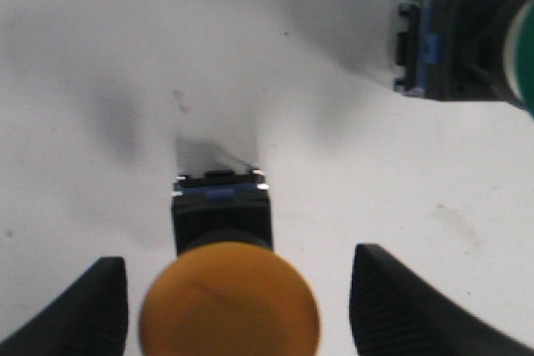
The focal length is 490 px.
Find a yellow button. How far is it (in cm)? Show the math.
Pixel: (229, 319)
Opposite edges: (140, 327), (318, 327)
Size in pixels = 318 - 140 = 178 px
True size ≈ 3.7 cm
Depth = focal length · true size / size in pixels = 490 · 3.7 / 178 = 10.2 cm
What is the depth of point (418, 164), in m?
0.180
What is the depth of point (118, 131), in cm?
16.9
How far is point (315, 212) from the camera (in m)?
0.180
